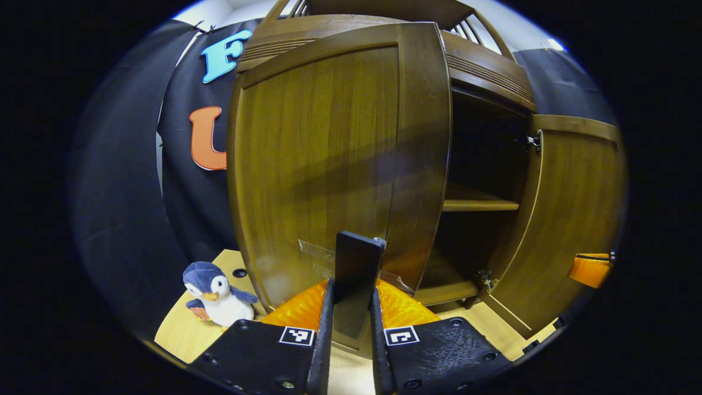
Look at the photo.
Can you tell me which is farther away, the small plush penguin at (217, 292) or the spot at pixel (504, 268)? spot at pixel (504, 268)
Could you tell me how far apart the small plush penguin at (217, 292) and the spot at pixel (310, 140) really are (millimetres)? 360
Depth check: which is nearer the camera, the spot at pixel (202, 142) or the spot at pixel (310, 140)? spot at pixel (310, 140)
Where along the depth axis is the spot at pixel (259, 265), counting from the camera (millimetres)? 259
How long would a straight line from the spot at pixel (318, 207) to the spot at pixel (202, 142) be (millimetres)? 708
